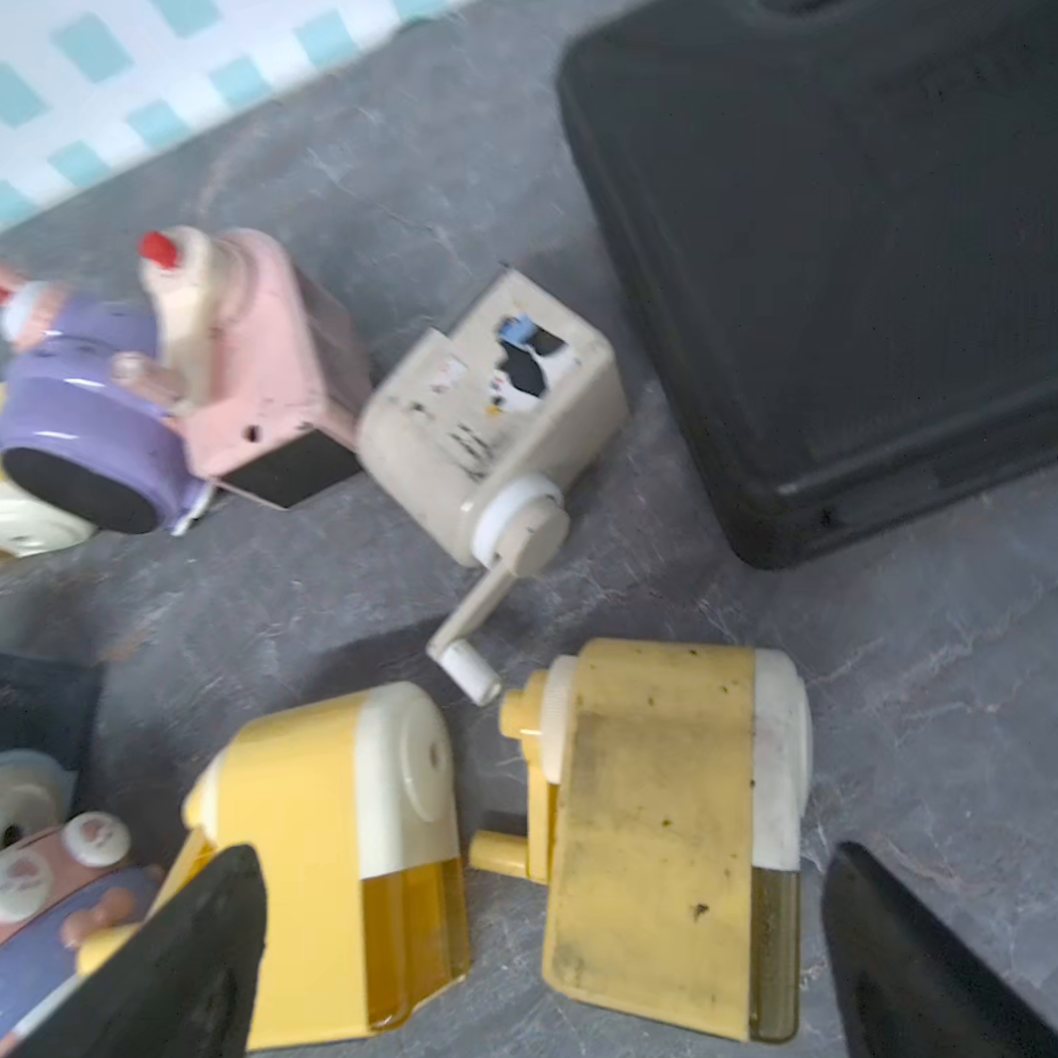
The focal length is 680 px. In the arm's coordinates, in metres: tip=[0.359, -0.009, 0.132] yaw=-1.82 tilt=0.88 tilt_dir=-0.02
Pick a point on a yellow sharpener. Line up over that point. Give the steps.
Yellow sharpener: pixel (675, 837)
Spot straight below the gripper: (636, 871)
Offset right in the picture ~ 0.010 m
Offset up in the picture ~ 0.007 m
Picture right, in the arm's axes = (cos(yaw), sin(yaw)) = (cos(-1.82), sin(-1.82)) = (-0.247, -0.969)
Picture up, in the arm's axes = (-sin(yaw), cos(yaw)) = (0.969, -0.247)
Move = offset right * picture right + offset up * picture up = 0.010 * (-0.247, -0.969) + 0.007 * (0.969, -0.247) = (0.004, -0.011) m
New position = tip + move = (0.359, -0.009) + (0.004, -0.011) = (0.363, -0.020) m
Length of the move = sqrt(0.004**2 + (-0.011)**2) = 0.012 m
Lined up already (within 0.02 m)? 0.012 < 0.02, so yes
